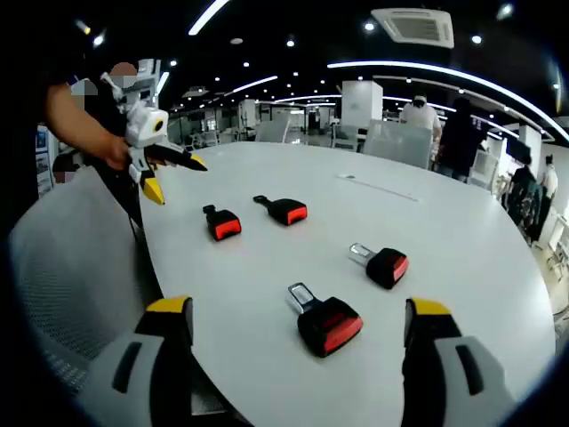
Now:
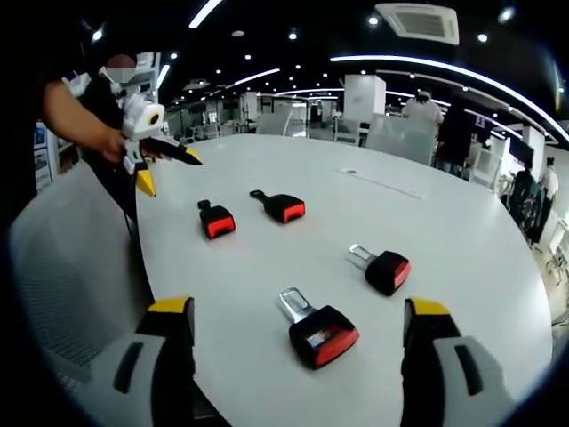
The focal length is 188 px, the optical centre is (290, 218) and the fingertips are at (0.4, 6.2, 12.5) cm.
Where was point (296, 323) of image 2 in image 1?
[303, 314]
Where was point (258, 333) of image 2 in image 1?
[266, 326]
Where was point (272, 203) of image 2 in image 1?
[275, 207]
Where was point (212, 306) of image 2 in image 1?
[221, 304]
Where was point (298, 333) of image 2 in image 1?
[306, 322]
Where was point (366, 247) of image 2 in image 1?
[366, 245]
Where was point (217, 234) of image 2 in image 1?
[224, 236]
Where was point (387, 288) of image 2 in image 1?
[387, 282]
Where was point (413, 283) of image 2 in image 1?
[411, 277]
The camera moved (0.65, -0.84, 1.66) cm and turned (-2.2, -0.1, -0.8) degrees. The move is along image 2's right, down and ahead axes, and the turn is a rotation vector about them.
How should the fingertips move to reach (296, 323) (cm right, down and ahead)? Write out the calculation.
Match in image 1: (303, 314)
Lens distortion: too large to triangulate
Estimated depth ≈ 14.1 cm
Right of the camera ≈ 0.5 cm
Down from the camera ≈ 8.9 cm
Offset = (right, down, depth) - fingertips = (0.5, 8.9, 14.1) - (0.4, 6.2, 12.5) = (0.1, 2.7, 1.6) cm
Would the fingertips close on that exact spot? no
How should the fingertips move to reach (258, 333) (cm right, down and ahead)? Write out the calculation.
Match in image 1: (266, 326)
Lens distortion: too large to triangulate
Estimated depth ≈ 15.5 cm
Right of the camera ≈ -3.1 cm
Down from the camera ≈ 11.1 cm
Offset = (right, down, depth) - fingertips = (-3.1, 11.1, 15.5) - (0.4, 6.2, 12.5) = (-3.5, 4.9, 3.0) cm
Would the fingertips close on that exact spot? no
